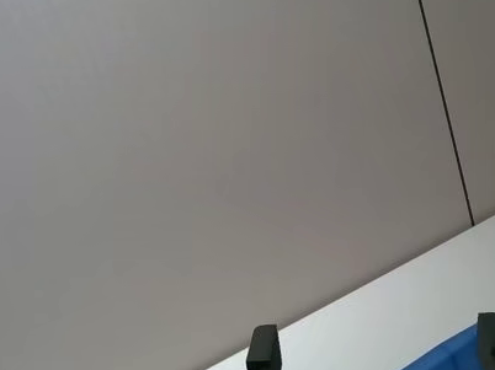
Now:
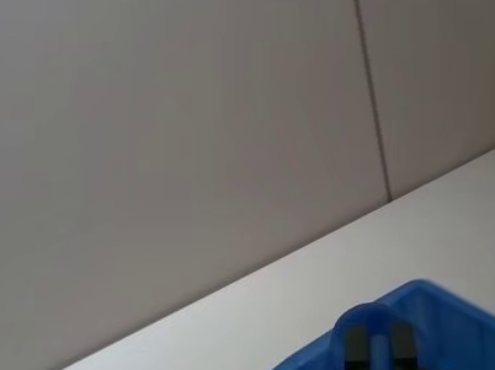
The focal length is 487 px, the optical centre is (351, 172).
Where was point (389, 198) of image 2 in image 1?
[472, 222]
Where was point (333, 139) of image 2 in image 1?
[407, 164]
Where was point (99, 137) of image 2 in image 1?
[176, 175]
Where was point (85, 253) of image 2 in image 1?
[168, 287]
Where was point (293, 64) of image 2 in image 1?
[362, 91]
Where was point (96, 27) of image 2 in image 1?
[170, 72]
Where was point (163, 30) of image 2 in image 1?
[232, 69]
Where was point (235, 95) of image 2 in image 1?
[305, 126]
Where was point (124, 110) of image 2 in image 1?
[199, 148]
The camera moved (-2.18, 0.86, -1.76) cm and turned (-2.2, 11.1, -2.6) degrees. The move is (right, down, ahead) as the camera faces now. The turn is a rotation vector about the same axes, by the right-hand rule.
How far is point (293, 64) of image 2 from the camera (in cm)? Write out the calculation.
Same point in image 1: (362, 91)
Lens distortion: small
With the camera's turn undone = (362, 91) rotated by (2.2, -11.1, 2.6) degrees = (271, 69)
Disparity in x = 271 − 293 = -22 px
Pixels from centre = 271 − 351 = -80 px
Depth = (focal length × move right − pixels from centre × move ahead) ÷ disparity = (487 × (-2.18) − (-80) × (-1.76)) ÷ (-22) = (-1061.66 − 140.8) ÷ (-22) = -1202.46 ÷ (-22) = 54.7 cm
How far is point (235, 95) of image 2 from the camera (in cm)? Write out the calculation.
Same point in image 1: (305, 126)
Lens distortion: small
With the camera's turn undone = (305, 126) rotated by (2.2, -11.1, 2.6) degrees = (209, 101)
Disparity in x = 209 − 235 = -26 px
Pixels from centre = 209 − 351 = -142 px
Depth = (focal length × move right − pixels from centre × move ahead) ÷ disparity = (487 × (-2.18) − (-142) × (-1.76)) ÷ (-26) = (-1061.66 − 249.92) ÷ (-26) = -1311.58 ÷ (-26) = 50.4 cm
